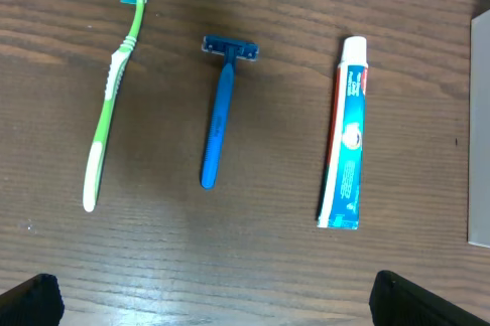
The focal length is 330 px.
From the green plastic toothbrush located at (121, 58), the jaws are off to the right as seen in the photo.
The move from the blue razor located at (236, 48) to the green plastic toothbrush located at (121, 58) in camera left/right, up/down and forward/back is 8.4 cm left, 1.0 cm down and 0.8 cm back.
